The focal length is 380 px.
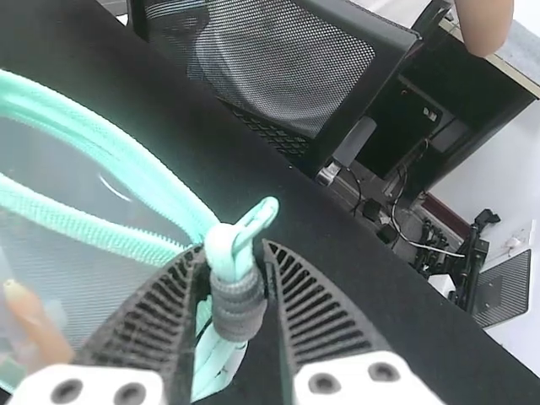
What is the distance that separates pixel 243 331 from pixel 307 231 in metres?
0.310

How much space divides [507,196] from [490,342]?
1.265 meters

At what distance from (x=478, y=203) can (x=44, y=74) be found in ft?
5.333

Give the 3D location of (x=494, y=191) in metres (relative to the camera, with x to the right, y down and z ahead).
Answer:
(0.873, -0.047, 1.546)

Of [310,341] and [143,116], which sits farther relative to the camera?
[143,116]

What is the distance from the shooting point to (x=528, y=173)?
4.706ft

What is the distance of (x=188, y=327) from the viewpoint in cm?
9.6

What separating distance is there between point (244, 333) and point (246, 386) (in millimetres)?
210

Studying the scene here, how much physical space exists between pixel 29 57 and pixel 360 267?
1.425ft

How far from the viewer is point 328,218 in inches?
18.09

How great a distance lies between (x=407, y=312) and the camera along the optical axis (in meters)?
0.426

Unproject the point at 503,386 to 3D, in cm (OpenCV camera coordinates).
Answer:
(25.0, 20.4, 42.2)

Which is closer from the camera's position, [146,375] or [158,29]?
[146,375]

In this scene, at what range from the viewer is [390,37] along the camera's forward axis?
43.1 centimetres

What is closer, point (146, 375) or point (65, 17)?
point (146, 375)

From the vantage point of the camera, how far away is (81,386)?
7.2 cm

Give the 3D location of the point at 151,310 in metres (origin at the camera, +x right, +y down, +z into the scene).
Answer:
(-0.032, 0.027, 0.097)

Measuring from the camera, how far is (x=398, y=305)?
0.426 metres

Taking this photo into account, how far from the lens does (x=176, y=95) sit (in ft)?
1.563

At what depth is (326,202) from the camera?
0.474 m

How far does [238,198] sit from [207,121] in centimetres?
11.9
